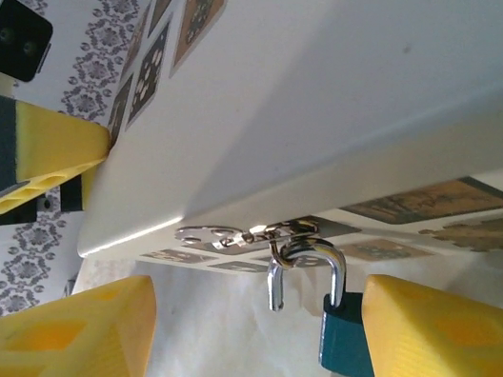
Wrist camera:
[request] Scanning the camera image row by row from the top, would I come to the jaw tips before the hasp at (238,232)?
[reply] No.
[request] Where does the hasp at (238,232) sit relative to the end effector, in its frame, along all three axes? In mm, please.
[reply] 5 millimetres to the left, 16 millimetres up, 4 millimetres forward.
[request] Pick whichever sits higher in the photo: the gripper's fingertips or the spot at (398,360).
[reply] The gripper's fingertips.
